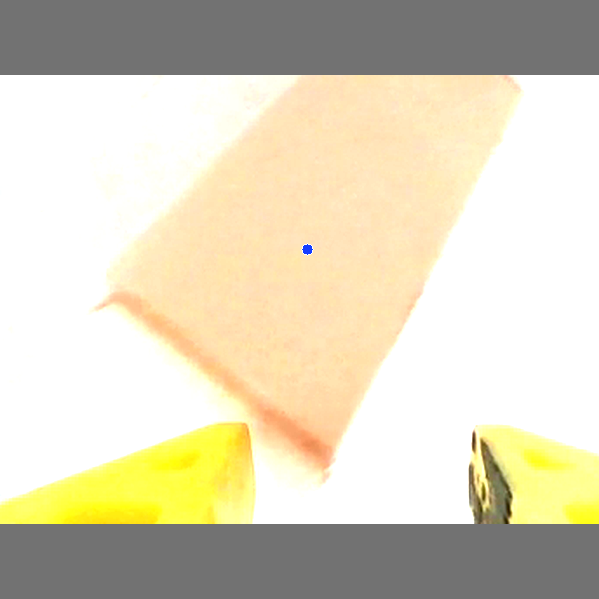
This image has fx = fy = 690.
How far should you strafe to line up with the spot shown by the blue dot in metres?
0.008 m left.
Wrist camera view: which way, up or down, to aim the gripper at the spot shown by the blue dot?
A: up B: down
A
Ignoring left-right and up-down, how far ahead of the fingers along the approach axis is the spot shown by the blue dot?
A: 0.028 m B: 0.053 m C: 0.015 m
A
